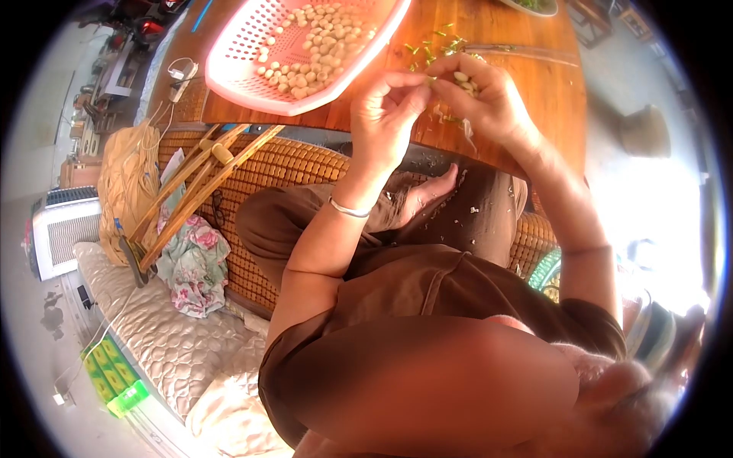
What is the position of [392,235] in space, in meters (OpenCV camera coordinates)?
(0.081, -0.003, 0.534)

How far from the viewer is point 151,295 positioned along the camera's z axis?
61.4cm

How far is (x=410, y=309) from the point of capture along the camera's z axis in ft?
0.835

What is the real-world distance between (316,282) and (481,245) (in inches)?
12.53

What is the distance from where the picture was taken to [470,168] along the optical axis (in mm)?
475

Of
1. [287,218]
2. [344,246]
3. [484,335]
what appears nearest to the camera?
[484,335]

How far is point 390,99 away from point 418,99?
0.044m

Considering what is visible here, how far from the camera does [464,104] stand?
0.598 feet

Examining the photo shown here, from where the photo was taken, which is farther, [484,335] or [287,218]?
[287,218]

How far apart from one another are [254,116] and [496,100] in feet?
1.113

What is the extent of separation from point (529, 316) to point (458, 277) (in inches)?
4.36

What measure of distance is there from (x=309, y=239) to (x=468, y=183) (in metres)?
0.361

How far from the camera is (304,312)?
27.5 centimetres

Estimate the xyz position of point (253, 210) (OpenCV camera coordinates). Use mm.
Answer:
(-194, -50, 405)

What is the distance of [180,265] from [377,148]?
756mm

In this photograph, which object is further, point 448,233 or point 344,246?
point 448,233

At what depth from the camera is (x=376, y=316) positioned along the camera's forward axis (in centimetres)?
25.1

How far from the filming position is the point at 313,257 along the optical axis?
34.3cm

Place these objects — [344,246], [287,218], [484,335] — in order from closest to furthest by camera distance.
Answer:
[484,335]
[344,246]
[287,218]

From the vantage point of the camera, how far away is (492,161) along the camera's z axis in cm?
26.3

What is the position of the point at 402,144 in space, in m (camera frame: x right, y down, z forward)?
(0.047, -0.099, 0.233)

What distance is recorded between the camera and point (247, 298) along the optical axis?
68.0cm
